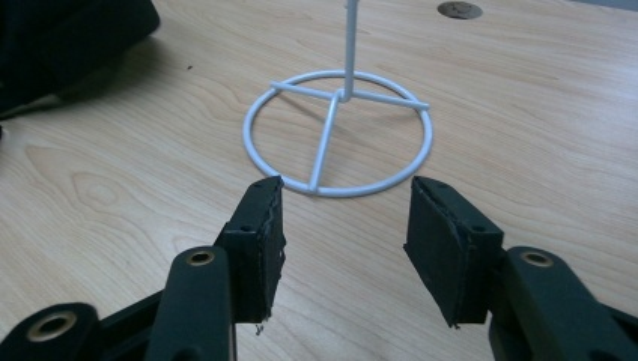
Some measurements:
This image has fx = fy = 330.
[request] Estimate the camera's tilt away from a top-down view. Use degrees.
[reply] 41
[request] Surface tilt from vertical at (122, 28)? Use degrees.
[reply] 11
